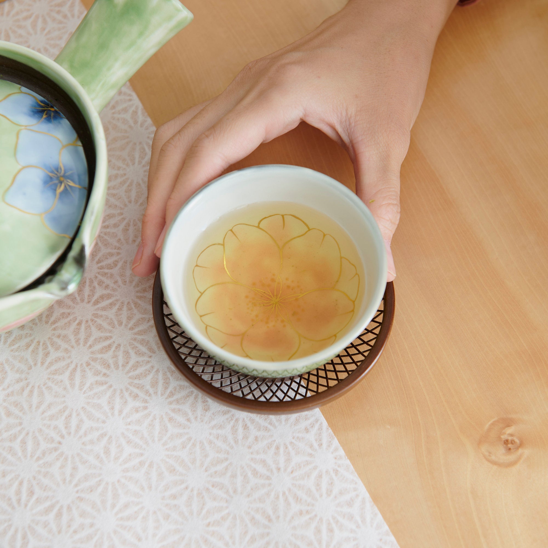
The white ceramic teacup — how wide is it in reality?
~0.090 m.
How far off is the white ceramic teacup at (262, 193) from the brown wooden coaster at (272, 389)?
~0.087 m.
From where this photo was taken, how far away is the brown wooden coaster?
~0.274 m.
